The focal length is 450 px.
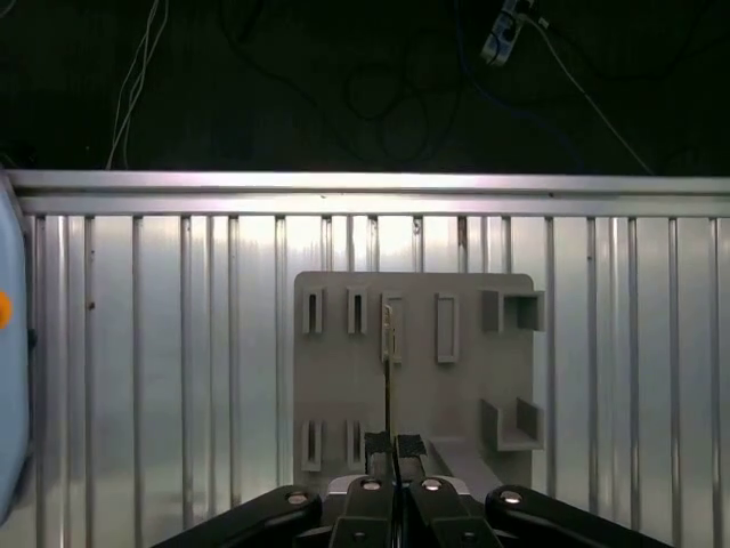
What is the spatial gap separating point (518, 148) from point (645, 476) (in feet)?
3.353

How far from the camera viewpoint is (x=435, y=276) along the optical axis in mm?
388

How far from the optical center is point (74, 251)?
37.6 centimetres

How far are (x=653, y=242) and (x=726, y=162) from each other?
1.222 m

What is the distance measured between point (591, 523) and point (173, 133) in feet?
4.250

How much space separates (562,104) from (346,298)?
3.857ft

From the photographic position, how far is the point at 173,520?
14.91 inches

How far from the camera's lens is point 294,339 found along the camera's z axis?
1.250 ft

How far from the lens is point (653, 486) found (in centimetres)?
40.8

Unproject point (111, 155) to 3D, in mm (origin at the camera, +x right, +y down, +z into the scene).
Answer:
(-659, -327, 1173)

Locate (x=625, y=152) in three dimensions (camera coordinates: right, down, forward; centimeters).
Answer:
(75.0, -36.6, 127.8)

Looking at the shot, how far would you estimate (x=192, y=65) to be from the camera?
46.87 inches

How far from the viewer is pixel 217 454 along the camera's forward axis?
38.2cm

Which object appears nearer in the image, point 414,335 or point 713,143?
point 414,335

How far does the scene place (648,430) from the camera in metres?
0.409

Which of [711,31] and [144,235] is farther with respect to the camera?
[711,31]

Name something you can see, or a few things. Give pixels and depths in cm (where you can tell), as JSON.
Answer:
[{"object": "grey tray", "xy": [416, 400], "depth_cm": 38.6}, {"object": "ram", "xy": [388, 377]}]

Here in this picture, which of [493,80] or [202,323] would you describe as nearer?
[202,323]
